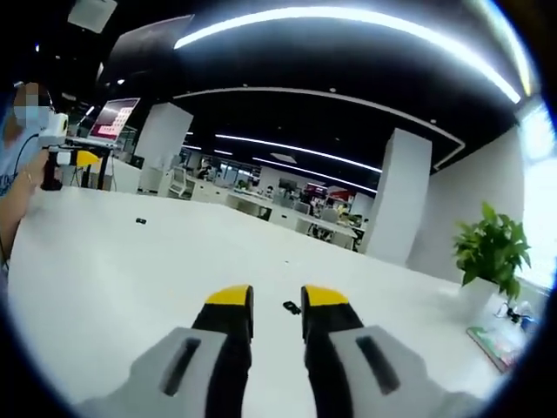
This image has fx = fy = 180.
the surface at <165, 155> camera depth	3.79 meters
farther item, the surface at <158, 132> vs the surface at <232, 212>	the surface at <158, 132>
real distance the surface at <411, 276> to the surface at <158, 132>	5.06 meters
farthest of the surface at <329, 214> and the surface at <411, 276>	the surface at <329, 214>
